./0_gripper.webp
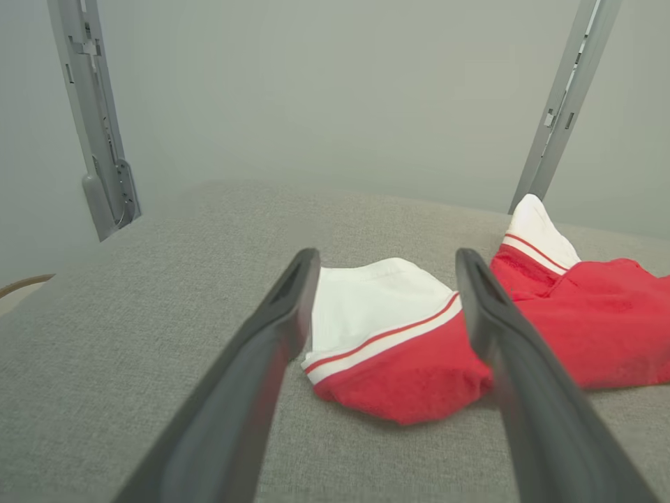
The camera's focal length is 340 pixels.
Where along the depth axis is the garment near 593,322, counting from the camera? 0.226 meters
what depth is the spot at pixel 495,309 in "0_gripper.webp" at 0.076 meters
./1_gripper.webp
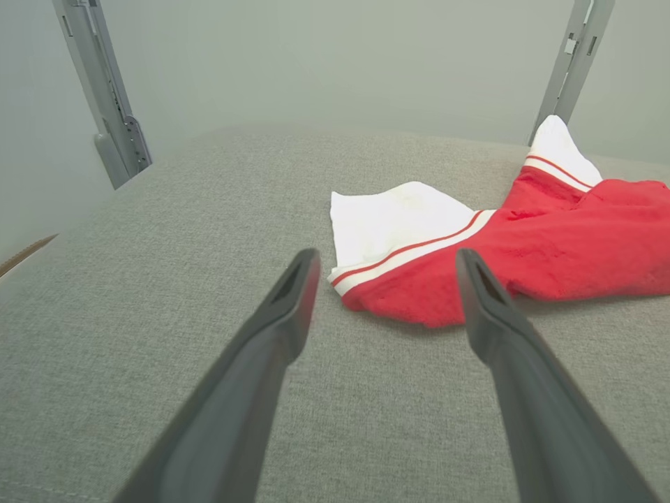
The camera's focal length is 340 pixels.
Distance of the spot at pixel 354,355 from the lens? 0.210 meters
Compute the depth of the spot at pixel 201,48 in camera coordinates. 0.754 meters
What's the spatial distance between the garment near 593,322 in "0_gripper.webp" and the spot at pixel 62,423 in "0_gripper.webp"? 0.350 meters
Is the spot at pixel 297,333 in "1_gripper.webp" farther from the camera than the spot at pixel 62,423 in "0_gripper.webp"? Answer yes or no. no
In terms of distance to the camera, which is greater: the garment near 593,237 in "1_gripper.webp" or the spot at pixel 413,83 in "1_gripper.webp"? the spot at pixel 413,83 in "1_gripper.webp"
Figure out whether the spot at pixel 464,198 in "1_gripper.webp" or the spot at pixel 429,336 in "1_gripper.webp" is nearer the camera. the spot at pixel 429,336 in "1_gripper.webp"
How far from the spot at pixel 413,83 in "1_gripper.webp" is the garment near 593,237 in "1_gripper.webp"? 0.620 meters
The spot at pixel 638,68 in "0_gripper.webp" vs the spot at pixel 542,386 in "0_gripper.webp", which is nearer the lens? the spot at pixel 542,386 in "0_gripper.webp"
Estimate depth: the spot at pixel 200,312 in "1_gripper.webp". 0.235 meters
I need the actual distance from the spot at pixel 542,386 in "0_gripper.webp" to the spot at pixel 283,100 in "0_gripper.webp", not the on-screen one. 0.802 meters
